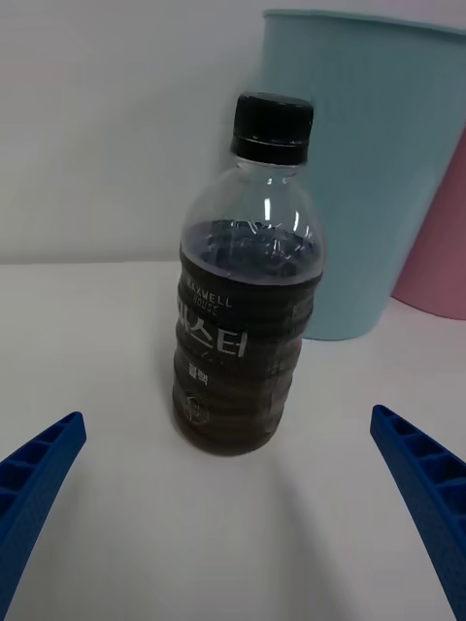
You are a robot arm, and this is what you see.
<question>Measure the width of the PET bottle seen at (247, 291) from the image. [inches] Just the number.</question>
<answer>2.5</answer>
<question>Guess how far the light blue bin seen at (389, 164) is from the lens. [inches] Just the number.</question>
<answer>9.9</answer>
